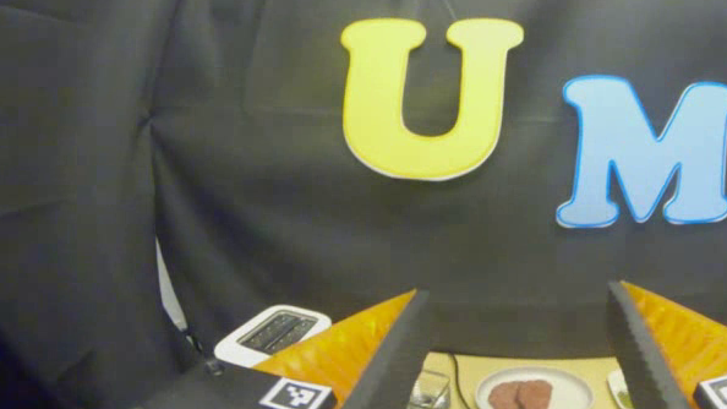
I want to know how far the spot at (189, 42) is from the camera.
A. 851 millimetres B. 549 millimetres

A.

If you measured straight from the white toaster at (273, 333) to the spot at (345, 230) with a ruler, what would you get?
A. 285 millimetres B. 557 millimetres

A.

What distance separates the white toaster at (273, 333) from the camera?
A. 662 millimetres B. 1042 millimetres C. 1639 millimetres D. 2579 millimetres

A.

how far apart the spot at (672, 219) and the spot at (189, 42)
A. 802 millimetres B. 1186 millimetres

B.

